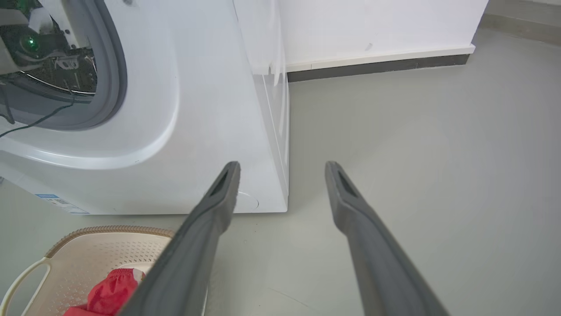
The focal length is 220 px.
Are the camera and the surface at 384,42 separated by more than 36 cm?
yes
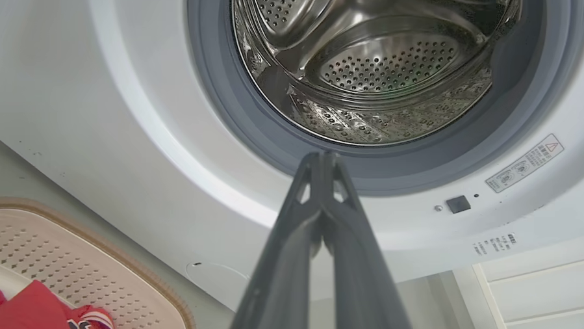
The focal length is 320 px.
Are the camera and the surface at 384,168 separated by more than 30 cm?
yes
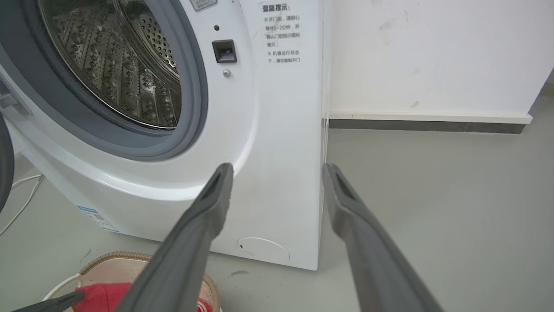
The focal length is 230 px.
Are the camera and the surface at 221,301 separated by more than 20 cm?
yes
